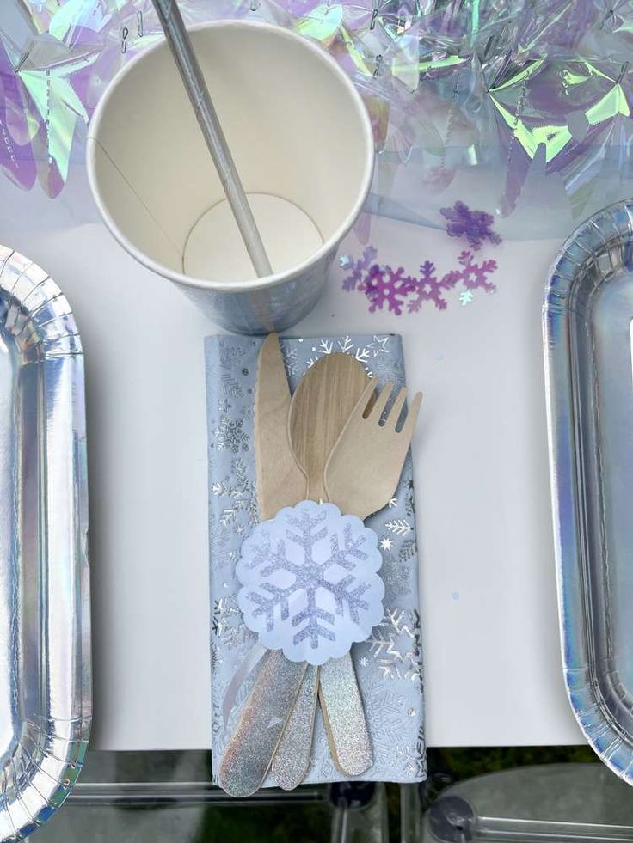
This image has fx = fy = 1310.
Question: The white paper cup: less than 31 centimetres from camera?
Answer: No

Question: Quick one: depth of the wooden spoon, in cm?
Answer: 46.1 centimetres

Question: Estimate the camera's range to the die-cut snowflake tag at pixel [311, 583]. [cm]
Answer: 44.7 centimetres

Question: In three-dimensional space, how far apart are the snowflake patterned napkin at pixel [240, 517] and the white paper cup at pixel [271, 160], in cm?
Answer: 12.7 centimetres

